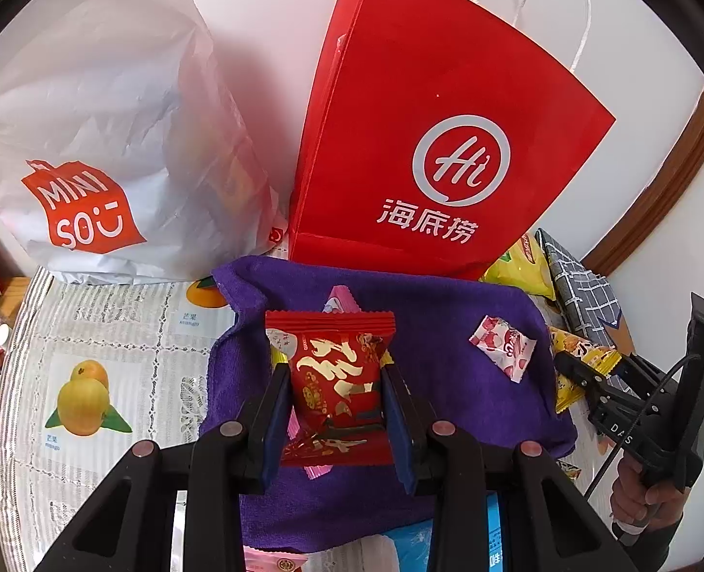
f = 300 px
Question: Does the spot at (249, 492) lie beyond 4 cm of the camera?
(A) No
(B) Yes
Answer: B

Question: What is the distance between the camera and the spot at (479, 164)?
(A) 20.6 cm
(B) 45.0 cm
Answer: A

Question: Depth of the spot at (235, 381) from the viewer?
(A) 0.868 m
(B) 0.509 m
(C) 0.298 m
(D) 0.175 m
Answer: D

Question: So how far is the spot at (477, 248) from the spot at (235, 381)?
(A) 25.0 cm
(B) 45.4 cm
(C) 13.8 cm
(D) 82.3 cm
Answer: A

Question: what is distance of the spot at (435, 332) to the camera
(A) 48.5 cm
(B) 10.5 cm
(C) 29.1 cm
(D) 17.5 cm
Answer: C

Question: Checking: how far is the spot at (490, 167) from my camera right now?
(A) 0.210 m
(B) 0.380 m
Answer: A

